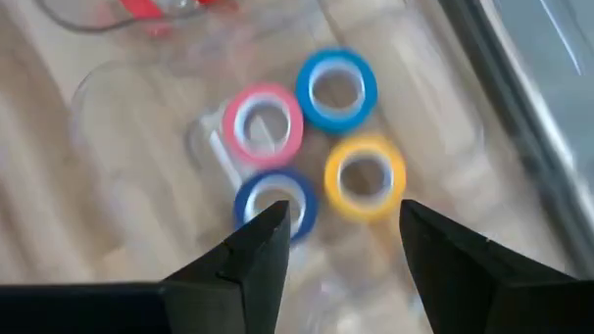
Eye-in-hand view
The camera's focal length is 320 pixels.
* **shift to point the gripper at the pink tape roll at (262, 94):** 54 millimetres left and 16 millimetres up
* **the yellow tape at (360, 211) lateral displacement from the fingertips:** 20 millimetres right
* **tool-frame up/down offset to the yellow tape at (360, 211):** 65 millimetres down
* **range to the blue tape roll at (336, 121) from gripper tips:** 137 millimetres
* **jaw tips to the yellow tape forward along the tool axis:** 112 millimetres
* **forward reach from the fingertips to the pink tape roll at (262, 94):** 146 millimetres
